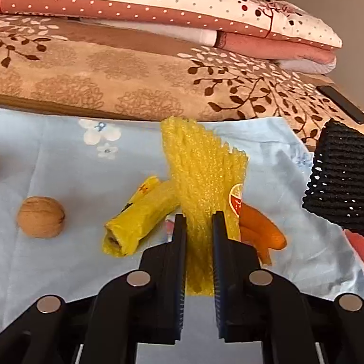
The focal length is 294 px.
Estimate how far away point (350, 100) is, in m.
0.728
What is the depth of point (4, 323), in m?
0.135
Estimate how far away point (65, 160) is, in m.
0.272
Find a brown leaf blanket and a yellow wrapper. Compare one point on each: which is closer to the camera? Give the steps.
Brown leaf blanket: at (84, 71), depth ≈ 41.0 cm
Yellow wrapper: at (141, 214), depth ≈ 22.3 cm
Comparison: 22.3 < 41.0
Answer: yellow wrapper
